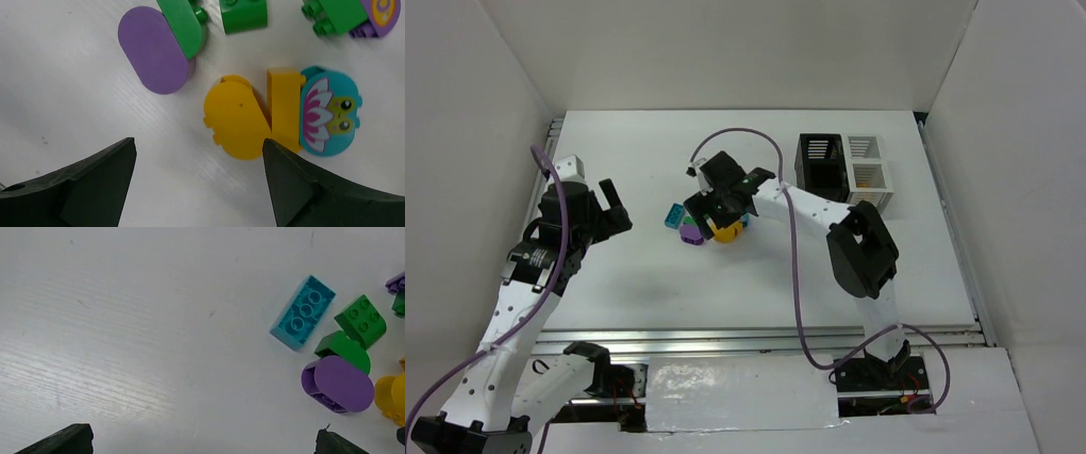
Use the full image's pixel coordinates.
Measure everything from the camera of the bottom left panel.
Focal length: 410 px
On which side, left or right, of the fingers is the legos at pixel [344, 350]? right
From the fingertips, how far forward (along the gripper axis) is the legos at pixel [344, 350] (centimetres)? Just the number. 18.7
